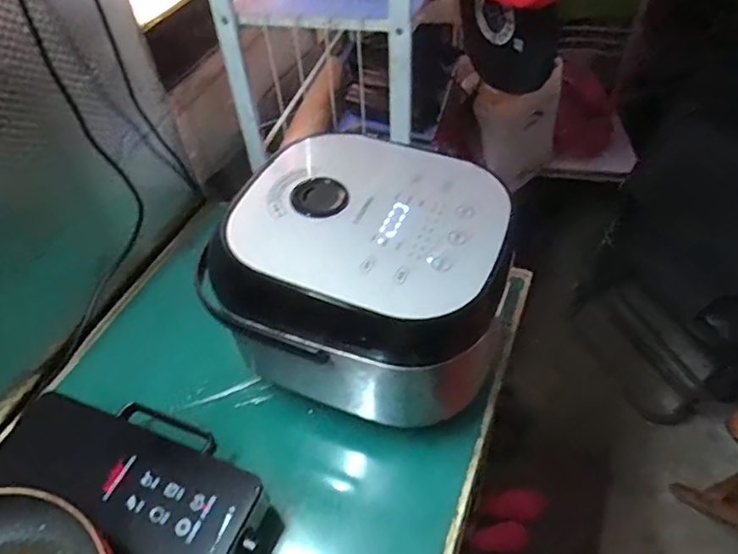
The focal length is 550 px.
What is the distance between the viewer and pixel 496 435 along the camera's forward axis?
6.123 ft

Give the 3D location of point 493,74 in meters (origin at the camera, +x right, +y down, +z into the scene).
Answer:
(0.258, -0.417, 1.130)

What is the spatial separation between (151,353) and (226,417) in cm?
16.8

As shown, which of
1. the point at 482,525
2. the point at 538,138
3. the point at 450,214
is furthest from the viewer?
the point at 538,138

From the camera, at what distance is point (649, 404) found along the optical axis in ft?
5.46

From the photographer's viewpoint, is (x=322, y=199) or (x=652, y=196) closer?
(x=322, y=199)

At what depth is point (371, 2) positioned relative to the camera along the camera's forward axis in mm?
745

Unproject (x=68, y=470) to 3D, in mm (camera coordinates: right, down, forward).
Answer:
(-329, 212, 600)

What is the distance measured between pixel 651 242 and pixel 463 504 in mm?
1471

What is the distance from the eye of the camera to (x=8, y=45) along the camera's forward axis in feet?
2.05

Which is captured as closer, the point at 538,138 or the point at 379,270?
the point at 379,270

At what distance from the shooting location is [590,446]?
1770 millimetres

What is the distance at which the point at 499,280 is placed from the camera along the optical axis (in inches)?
23.44

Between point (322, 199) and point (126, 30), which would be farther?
point (126, 30)

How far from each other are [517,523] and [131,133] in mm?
1300

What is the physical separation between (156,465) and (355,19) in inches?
24.97

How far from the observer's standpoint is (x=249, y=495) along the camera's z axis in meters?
0.57

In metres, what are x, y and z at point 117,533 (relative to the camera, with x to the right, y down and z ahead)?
(-0.258, 0.262, 0.560)

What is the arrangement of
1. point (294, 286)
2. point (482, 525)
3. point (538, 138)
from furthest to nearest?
point (538, 138), point (482, 525), point (294, 286)

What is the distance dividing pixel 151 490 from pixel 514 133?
144.1 centimetres

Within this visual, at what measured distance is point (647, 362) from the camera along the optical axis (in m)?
1.65

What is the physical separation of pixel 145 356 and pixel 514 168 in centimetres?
132.7

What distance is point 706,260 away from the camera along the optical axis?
1670mm
